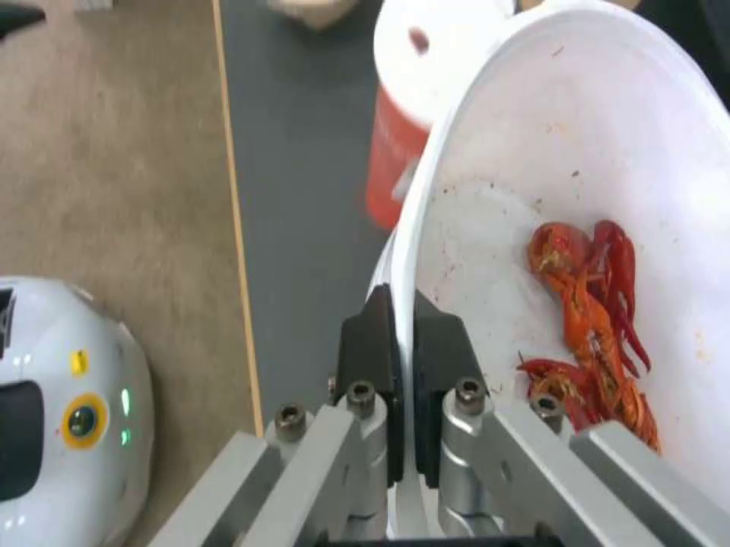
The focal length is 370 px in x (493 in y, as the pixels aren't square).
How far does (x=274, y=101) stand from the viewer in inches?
16.47

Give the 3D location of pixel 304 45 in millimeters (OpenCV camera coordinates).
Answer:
(-74, -209, 443)

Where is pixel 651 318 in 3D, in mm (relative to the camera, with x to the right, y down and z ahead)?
(169, 19, 216)

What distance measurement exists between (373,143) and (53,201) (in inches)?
50.17

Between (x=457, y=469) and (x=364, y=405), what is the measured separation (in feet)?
0.084

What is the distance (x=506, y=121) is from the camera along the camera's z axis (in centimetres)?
18.6

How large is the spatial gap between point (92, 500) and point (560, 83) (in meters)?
0.986

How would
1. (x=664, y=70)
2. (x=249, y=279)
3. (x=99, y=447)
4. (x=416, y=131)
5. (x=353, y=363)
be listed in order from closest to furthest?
(x=353, y=363)
(x=664, y=70)
(x=416, y=131)
(x=249, y=279)
(x=99, y=447)

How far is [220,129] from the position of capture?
127.0 cm

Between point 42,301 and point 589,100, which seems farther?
point 42,301

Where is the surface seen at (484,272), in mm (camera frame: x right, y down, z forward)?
(68, -1, 210)

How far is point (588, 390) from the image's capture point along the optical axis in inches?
8.06

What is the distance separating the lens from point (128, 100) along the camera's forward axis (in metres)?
1.236

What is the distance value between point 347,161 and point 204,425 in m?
0.894

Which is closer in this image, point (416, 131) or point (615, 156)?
point (615, 156)

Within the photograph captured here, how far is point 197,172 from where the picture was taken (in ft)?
4.005

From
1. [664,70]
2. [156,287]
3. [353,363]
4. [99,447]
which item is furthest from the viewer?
[156,287]

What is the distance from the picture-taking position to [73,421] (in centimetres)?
76.4

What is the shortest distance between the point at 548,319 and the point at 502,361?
0.038 metres

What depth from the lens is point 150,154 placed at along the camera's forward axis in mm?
1208

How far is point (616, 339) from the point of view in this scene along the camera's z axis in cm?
21.3

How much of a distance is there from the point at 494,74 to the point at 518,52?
1.2cm

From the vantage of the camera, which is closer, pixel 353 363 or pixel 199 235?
pixel 353 363
